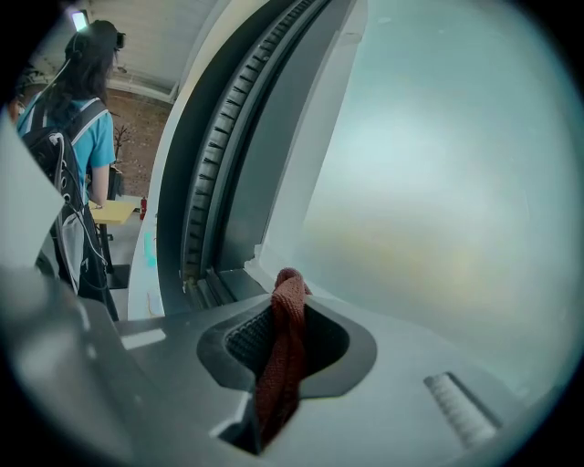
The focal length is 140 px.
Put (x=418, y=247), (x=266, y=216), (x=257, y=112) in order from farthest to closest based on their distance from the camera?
1. (x=266, y=216)
2. (x=257, y=112)
3. (x=418, y=247)

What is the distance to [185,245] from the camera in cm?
11.7

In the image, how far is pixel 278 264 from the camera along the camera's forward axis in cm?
15.1

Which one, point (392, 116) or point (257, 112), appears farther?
point (257, 112)

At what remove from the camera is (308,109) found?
0.131 metres

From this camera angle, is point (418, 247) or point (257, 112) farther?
point (257, 112)

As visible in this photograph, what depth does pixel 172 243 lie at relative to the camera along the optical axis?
0.130 metres

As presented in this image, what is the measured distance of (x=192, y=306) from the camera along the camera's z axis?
104 millimetres

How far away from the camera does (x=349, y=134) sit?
0.105m

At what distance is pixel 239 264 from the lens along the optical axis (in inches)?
6.19

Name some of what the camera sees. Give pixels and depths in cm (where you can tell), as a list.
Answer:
- cloth (287,306): 7.9 cm
- frosted glass (438,182)

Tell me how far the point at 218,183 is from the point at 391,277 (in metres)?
0.160

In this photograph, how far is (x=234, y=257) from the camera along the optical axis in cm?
14.8

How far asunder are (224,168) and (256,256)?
10.8cm

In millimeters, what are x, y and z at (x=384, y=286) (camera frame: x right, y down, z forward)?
(68, 42, 85)

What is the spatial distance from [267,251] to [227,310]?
95mm

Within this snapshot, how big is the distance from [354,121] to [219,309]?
181 mm

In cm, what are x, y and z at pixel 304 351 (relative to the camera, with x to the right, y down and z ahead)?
(0.9, 8.7, 7.9)
